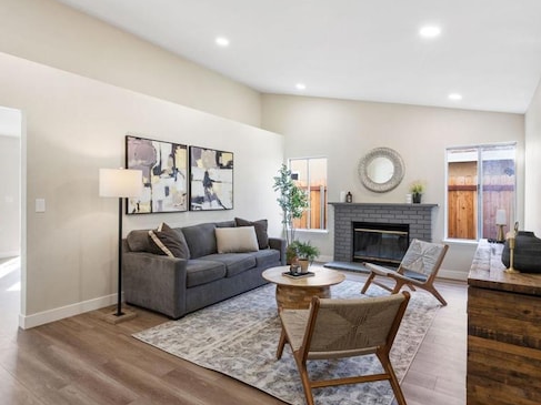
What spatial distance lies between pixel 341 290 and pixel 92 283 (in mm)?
3132

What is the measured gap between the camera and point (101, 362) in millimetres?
2574

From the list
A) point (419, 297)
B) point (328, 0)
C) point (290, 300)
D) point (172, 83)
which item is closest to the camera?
point (328, 0)

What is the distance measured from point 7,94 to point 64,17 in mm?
1491

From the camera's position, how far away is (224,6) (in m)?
3.36

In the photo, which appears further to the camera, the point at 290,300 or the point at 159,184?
the point at 159,184

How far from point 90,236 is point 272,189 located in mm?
3760

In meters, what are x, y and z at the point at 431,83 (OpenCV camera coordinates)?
(2.06, -1.52, 4.38)

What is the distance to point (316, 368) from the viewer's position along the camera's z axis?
254cm

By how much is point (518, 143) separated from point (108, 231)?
18.9ft

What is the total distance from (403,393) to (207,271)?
2225mm

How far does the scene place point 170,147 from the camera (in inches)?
181

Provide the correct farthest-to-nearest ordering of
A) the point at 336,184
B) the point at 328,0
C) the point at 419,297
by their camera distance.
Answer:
the point at 336,184
the point at 419,297
the point at 328,0

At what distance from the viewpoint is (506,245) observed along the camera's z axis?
218 centimetres

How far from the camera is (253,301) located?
4.11m

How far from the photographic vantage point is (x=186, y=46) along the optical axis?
482 cm

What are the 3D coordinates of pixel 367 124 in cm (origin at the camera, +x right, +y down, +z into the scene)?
(174, -141, 617)

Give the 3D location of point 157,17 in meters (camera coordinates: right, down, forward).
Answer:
(-1.37, -2.23, 3.97)

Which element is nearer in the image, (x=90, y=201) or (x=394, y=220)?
(x=90, y=201)

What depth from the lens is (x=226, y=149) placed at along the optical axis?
5641 mm

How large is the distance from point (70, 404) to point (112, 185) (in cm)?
198

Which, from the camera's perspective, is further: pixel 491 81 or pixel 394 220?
pixel 394 220

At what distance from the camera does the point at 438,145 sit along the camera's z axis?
5.59 meters
